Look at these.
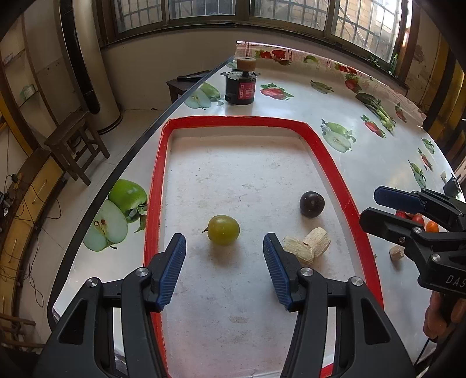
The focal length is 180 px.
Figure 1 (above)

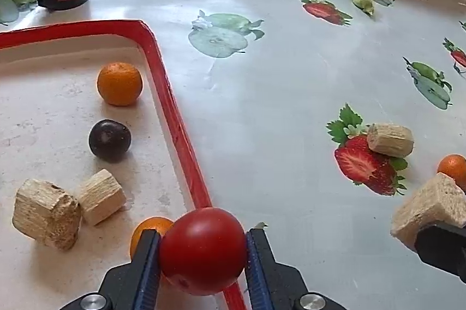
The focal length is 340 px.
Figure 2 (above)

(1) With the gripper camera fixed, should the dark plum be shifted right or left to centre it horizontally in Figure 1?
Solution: left
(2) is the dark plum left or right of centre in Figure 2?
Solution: left
